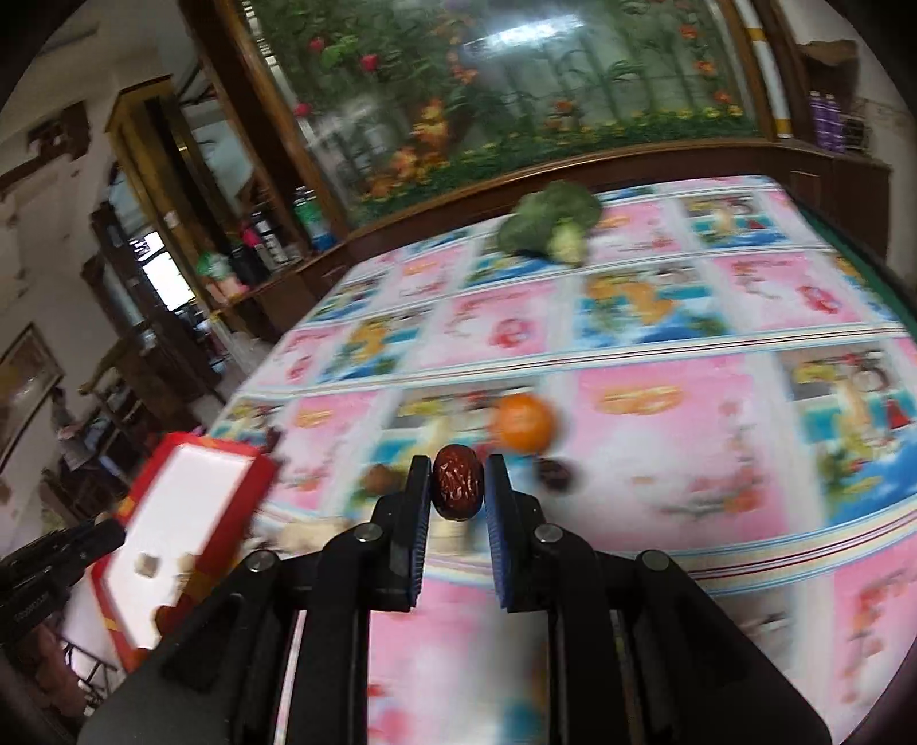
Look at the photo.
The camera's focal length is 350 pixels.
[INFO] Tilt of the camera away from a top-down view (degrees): 55
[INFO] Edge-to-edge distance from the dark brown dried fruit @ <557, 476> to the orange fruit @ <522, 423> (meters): 0.012
